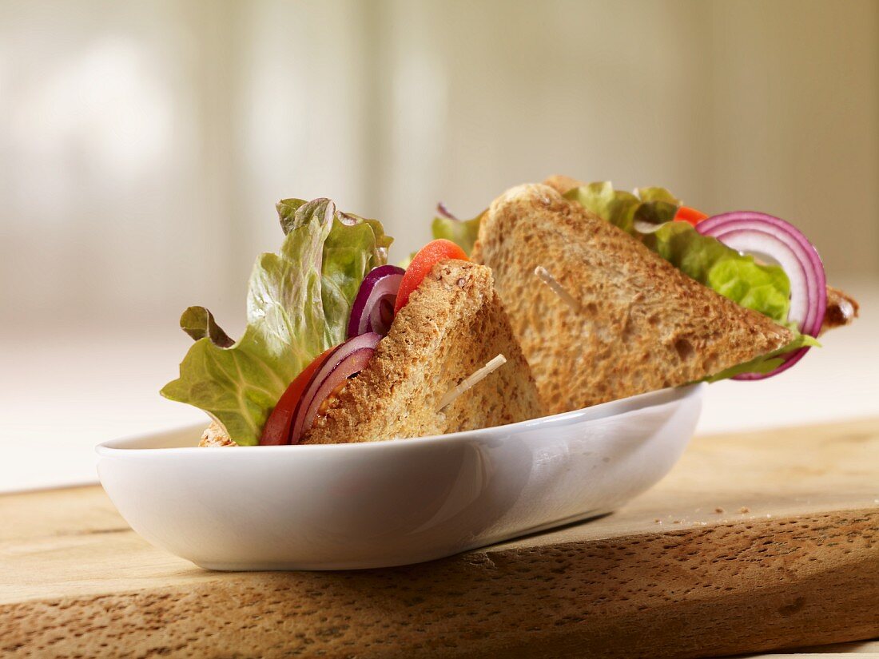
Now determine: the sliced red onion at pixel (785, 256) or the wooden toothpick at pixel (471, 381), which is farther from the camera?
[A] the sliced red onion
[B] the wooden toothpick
A
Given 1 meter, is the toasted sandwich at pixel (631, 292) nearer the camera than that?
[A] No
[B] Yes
B
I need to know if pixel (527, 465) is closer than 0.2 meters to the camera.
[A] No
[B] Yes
A
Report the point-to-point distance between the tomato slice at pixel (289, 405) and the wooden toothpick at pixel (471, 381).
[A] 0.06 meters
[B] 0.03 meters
A
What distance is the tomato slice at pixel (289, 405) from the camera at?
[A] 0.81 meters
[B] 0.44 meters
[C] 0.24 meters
B
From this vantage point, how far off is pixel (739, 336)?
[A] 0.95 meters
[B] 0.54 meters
B
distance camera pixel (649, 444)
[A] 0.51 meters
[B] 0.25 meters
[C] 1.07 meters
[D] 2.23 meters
A
